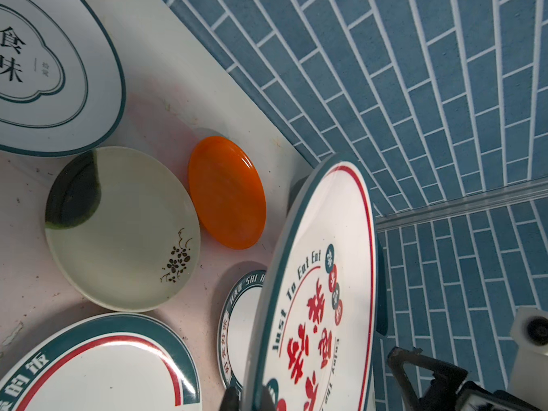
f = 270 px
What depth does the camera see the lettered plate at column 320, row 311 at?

7 in

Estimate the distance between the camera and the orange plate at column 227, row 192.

15 in

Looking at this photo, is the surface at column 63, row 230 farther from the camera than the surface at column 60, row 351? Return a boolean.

true

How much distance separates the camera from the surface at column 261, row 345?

3 in

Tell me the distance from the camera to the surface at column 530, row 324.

9 in

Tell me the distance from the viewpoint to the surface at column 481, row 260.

29 in

